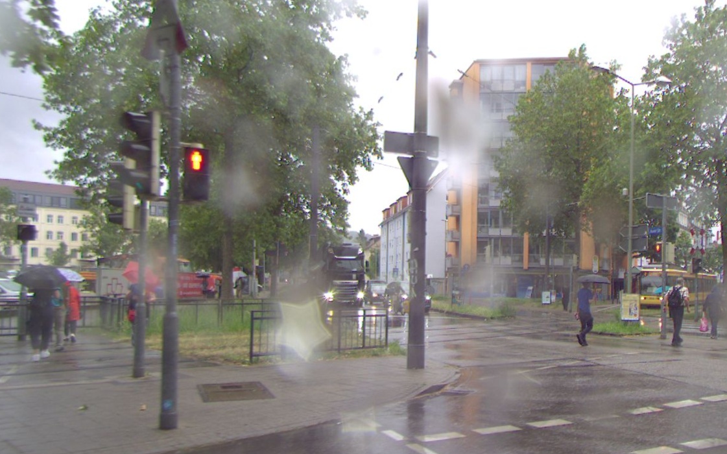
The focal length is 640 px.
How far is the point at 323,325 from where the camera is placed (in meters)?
18.6

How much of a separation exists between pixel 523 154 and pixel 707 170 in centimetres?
1381

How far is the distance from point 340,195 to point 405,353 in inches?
983

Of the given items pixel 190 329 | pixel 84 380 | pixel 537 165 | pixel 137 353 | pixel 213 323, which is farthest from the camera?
pixel 537 165

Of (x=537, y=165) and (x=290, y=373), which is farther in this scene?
(x=537, y=165)

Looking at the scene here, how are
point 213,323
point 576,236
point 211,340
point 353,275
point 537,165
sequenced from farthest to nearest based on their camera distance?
point 576,236 > point 537,165 > point 353,275 > point 213,323 > point 211,340

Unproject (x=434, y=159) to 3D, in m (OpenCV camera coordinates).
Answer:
(1.37, -1.23, 12.24)

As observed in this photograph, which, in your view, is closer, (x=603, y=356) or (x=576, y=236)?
(x=603, y=356)

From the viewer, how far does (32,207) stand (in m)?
17.3

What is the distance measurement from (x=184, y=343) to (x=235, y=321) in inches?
198

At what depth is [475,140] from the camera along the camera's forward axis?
206 feet

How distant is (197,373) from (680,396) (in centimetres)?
715

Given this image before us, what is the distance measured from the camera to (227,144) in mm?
27347

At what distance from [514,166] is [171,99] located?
4761 cm

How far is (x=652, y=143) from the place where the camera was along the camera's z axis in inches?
1198

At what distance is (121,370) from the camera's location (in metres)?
10.8

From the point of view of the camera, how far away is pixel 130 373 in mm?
10455

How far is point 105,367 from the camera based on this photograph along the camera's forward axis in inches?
443

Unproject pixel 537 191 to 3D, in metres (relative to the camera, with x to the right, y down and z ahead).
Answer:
(13.57, -2.70, 48.70)

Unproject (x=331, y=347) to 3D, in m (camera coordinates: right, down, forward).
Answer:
(-0.65, 2.48, 13.69)

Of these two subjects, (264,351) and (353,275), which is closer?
(264,351)

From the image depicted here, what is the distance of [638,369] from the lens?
990 cm

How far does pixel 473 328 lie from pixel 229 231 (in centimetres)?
2625
